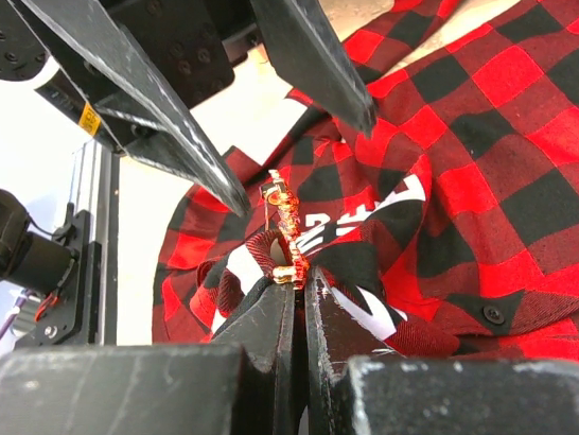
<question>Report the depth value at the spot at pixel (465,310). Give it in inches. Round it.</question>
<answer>Relative to the camera, the spot at pixel (465,310) sits at a depth of 9 inches.</answer>
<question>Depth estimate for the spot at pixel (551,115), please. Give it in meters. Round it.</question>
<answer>From the viewpoint of this photo, the spot at pixel (551,115) is 0.28 meters away.</answer>
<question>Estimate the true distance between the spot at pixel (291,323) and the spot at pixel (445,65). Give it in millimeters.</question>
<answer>The 3D distance between the spot at pixel (291,323) and the spot at pixel (445,65) comes to 331 millimeters.</answer>
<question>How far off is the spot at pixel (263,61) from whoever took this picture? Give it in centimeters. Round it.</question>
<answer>The z-distance from the camera to the spot at pixel (263,61) is 54 centimeters.</answer>
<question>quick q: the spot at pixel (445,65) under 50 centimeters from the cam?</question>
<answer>Yes.</answer>
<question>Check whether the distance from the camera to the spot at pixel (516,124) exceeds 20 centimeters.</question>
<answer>Yes.</answer>
